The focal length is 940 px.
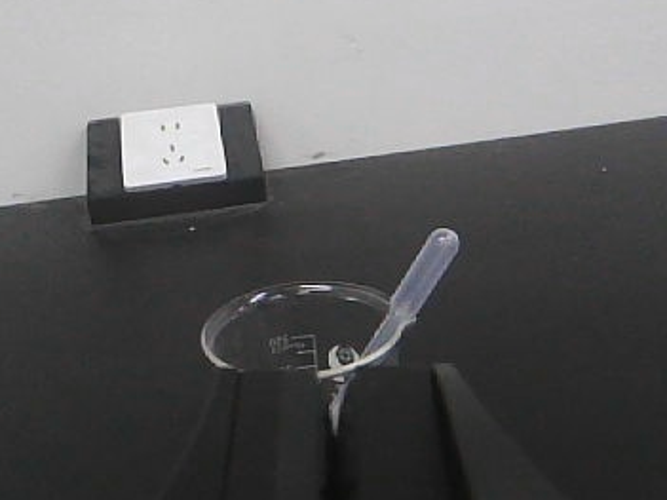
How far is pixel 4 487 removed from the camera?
17.89 inches

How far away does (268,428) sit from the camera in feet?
0.332

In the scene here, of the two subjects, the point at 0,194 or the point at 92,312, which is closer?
the point at 92,312

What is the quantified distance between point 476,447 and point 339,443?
0.014 meters

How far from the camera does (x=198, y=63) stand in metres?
0.843

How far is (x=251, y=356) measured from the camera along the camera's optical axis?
0.391 meters

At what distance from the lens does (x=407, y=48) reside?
0.867 meters

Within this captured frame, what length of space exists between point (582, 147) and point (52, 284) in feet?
1.561

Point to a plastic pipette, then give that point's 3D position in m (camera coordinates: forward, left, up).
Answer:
(415,284), at (0.365, -0.032, -0.013)

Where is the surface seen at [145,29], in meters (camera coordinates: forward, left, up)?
(0.825, 0.167, 0.196)

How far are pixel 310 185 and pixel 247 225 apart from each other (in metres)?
0.096

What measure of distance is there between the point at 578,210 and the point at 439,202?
0.356 feet

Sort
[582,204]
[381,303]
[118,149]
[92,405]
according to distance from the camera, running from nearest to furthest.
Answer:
[381,303], [92,405], [582,204], [118,149]

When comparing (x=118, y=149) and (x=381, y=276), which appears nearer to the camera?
(x=381, y=276)

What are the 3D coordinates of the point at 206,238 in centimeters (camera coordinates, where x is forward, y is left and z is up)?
(73.2, 9.9, 0.9)

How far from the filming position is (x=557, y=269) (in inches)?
24.31

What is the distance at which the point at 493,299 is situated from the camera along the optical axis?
58.3cm

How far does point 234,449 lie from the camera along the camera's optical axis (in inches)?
3.91

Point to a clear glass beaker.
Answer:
(287, 327)
